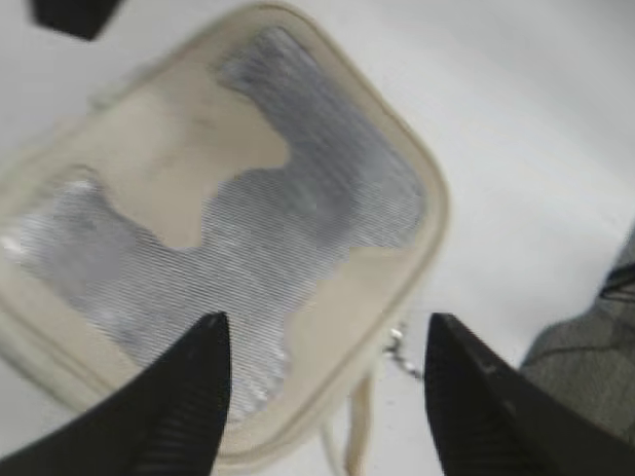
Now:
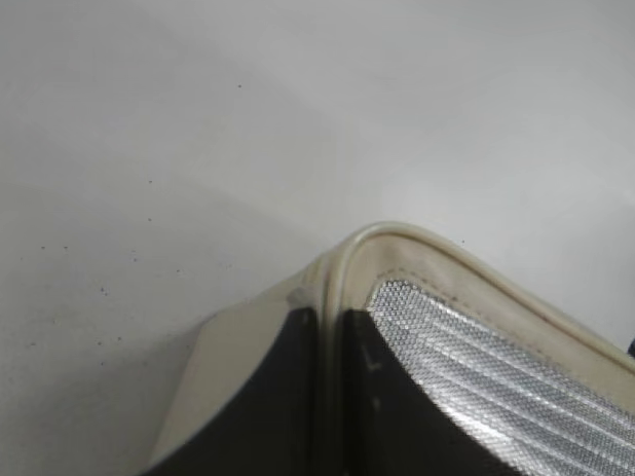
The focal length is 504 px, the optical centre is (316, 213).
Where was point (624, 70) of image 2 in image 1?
[624, 124]
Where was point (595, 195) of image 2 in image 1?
[552, 198]
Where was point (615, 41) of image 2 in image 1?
[624, 102]
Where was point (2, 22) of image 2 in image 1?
out of view
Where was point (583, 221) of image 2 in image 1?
[531, 210]
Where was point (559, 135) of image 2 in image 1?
[536, 146]
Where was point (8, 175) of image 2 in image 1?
[136, 31]
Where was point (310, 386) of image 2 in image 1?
on the gripper
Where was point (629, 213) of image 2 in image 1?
[582, 223]
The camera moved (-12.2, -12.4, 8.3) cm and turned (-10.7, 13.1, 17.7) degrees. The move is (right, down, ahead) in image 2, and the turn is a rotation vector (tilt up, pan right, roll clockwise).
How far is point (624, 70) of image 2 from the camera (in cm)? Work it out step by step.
Same point in image 1: (624, 124)
Lens distortion: small
Corrected for the turn = (624, 124) rotated by (10.7, -13.1, -17.7) degrees = (446, -34)
Parallax in x = 446 − 624 = -178 px
Pixels from centre = 446 − 316 = 130 px
Depth = (focal length × move right − pixels from centre × move ahead) / parallax = (504 × (-12.2) − 130 × 8.3) / (-178) = (-6148.8 − 1079) / (-178) = -7227.8 / (-178) = 40.6 cm
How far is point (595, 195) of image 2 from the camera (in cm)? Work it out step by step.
Same point in image 1: (552, 198)
Lens distortion: small
Corrected for the turn = (552, 198) rotated by (10.7, -13.1, -17.7) degrees = (401, 56)
Parallax in x = 401 − 595 = -194 px
Pixels from centre = 401 − 316 = 85 px
Depth = (focal length × move right − pixels from centre × move ahead) / parallax = (504 × (-12.2) − 85 × 8.3) / (-194) = (-6148.8 − 705.5) / (-194) = -6854.3 / (-194) = 35.3 cm
